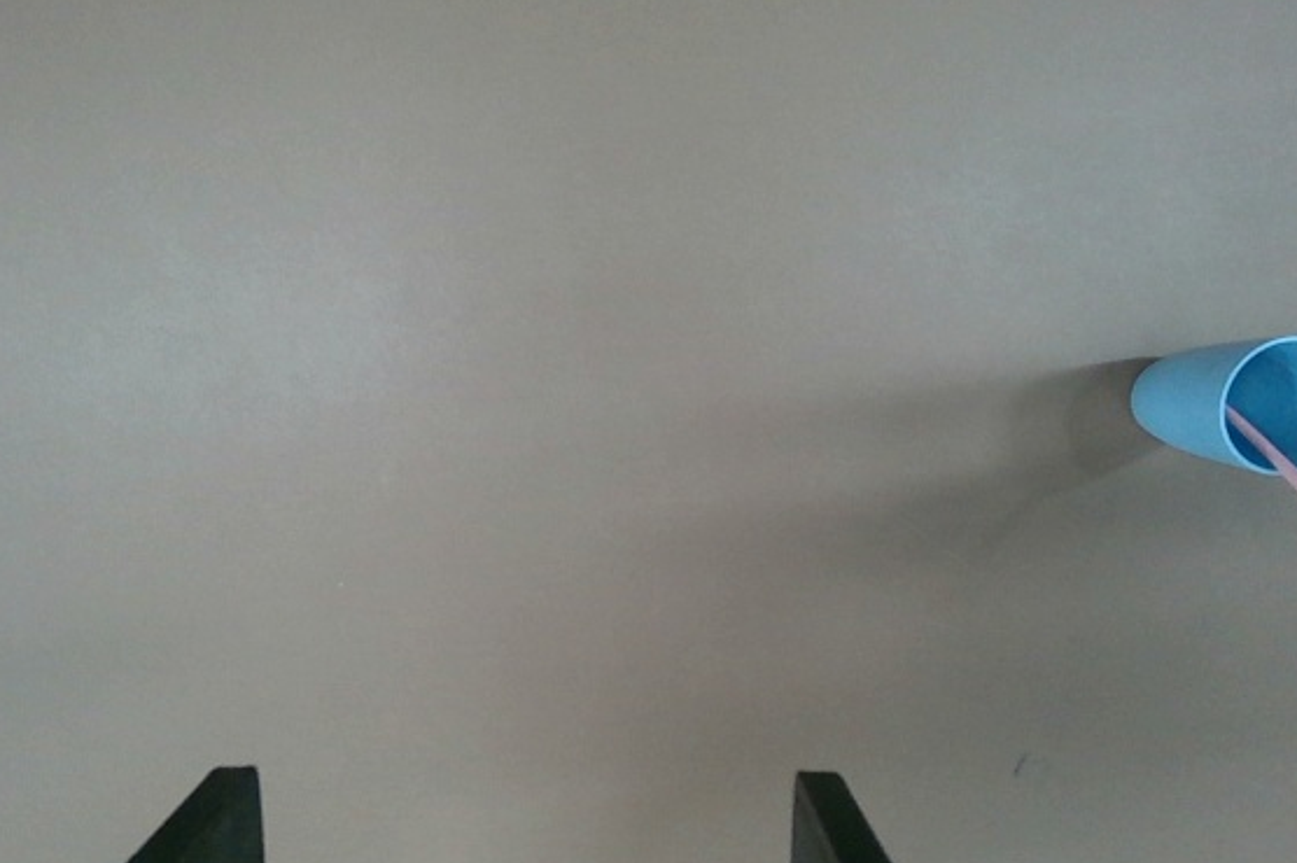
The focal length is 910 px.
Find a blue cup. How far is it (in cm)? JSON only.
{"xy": [1267, 379], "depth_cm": 57.0}
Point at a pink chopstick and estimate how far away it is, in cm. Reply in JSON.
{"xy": [1263, 444], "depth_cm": 53.5}
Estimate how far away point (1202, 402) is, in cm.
53.4
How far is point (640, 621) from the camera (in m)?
0.63
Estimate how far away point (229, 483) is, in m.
0.61
